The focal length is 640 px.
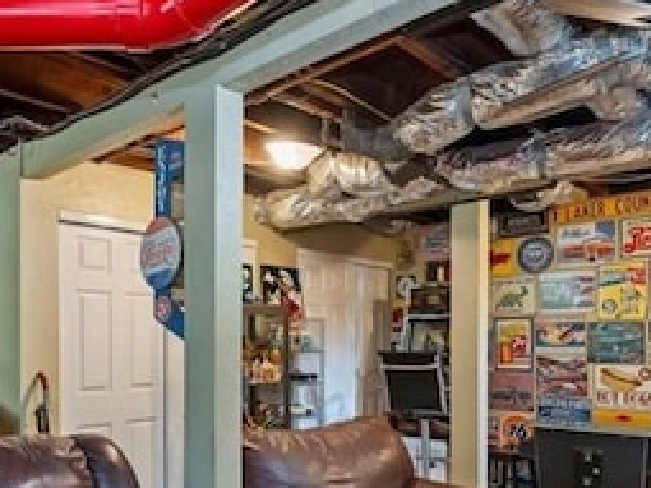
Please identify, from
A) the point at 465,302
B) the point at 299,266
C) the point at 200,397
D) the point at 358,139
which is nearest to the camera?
the point at 200,397

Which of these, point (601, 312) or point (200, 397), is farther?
point (601, 312)

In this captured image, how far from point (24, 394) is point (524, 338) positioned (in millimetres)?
3878

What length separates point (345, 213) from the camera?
4505mm

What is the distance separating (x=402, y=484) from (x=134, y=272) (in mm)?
2304

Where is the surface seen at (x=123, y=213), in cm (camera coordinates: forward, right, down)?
(420, -135, -18)

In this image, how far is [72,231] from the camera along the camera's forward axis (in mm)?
3893

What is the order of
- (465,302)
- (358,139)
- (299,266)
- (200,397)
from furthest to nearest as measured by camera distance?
(299,266), (465,302), (358,139), (200,397)

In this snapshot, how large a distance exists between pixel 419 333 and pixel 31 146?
13.2ft

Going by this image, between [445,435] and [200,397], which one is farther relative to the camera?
[445,435]

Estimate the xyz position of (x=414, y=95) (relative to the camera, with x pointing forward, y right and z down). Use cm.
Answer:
(336, 43, -72)

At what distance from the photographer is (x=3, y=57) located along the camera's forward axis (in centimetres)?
272

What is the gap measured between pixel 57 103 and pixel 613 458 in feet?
13.1

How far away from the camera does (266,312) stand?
464 centimetres

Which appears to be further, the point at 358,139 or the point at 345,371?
the point at 345,371

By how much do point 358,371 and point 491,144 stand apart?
9.93ft

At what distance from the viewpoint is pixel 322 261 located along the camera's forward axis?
5740 millimetres

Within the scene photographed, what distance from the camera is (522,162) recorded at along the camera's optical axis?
3.51 m

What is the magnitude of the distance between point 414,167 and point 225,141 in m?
1.83

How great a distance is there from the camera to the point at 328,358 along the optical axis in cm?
576

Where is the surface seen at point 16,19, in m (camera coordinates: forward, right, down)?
(1.68, -0.80, -0.57)

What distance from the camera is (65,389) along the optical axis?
12.1 feet

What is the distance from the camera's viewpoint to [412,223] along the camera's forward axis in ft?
20.8
